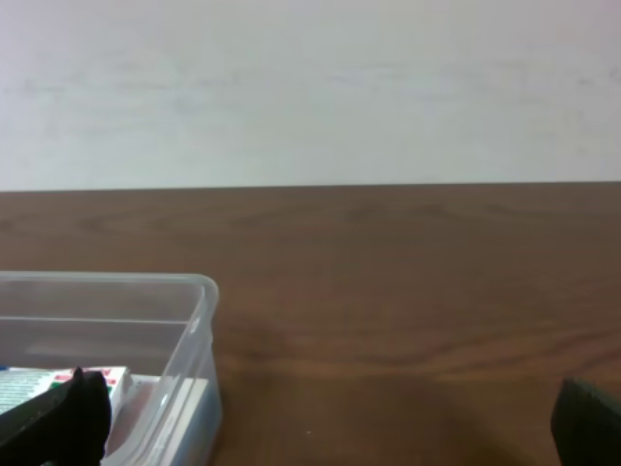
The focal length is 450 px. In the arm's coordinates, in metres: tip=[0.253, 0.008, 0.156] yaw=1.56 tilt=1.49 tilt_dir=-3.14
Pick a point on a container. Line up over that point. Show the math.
Container: pixel (44, 320)
Spot straight below the gripper: below the picture
Gap right in the picture ~ -0.197 m
Gap up in the picture ~ 0.163 m
Picture right, in the arm's axes = (cos(yaw), sin(yaw)) = (cos(1.56), sin(1.56)) = (0.011, 1.000)
Picture up, in the arm's axes = (-sin(yaw), cos(yaw)) = (-1.000, 0.011)
Move = gap right * picture right + gap up * picture up = -0.197 * (0.011, 1.000) + 0.163 * (-1.000, 0.011) = (-0.165, -0.195) m
Target = tip + move = (0.253, 0.008) + (-0.165, -0.195) = (0.088, -0.187) m
Distance to move = sqrt((-0.165)**2 + (-0.195)**2) = 0.255 m
Lined up to begin with (within 0.02 m)? 0.255 >= 0.02, so no
